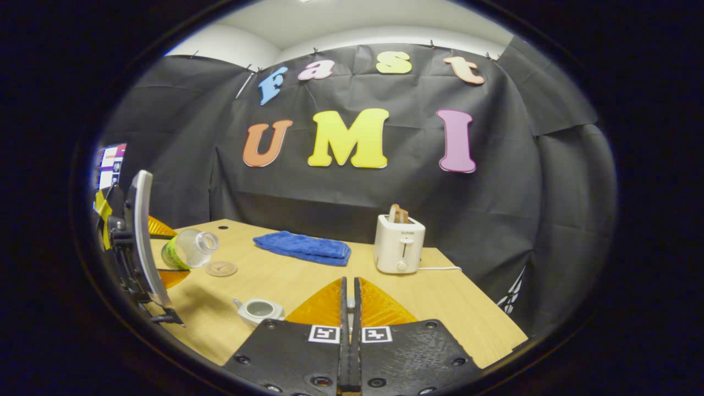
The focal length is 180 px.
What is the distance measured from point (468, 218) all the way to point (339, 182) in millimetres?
555

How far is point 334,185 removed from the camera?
0.718 m

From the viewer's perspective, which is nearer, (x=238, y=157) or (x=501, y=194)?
(x=501, y=194)

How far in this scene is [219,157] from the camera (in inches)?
32.32

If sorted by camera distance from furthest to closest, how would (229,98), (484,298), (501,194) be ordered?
(229,98)
(501,194)
(484,298)

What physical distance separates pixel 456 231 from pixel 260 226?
3.036 feet

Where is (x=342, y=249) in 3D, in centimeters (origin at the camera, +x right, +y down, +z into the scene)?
(-4.1, 18.5, 58.6)

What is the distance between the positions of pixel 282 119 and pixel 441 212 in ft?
3.035

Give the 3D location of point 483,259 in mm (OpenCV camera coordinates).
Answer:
(552, 276, 560)

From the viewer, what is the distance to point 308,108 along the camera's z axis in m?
0.750

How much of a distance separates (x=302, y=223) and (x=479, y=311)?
2.448 ft

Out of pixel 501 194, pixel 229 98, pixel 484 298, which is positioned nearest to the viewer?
pixel 484 298

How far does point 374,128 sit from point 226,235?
0.828 metres

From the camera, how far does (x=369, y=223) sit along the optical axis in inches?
27.35

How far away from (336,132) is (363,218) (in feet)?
1.446

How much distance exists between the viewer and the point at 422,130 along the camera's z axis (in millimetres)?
610

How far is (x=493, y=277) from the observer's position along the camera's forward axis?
1.725 feet

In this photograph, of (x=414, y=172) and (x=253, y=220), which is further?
(x=253, y=220)

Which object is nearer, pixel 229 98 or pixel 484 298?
pixel 484 298

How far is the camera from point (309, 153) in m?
0.745

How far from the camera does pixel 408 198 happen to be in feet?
2.128

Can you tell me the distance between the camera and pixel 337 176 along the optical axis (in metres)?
0.715

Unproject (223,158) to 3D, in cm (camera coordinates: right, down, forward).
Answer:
(-80.4, -30.8, 81.4)
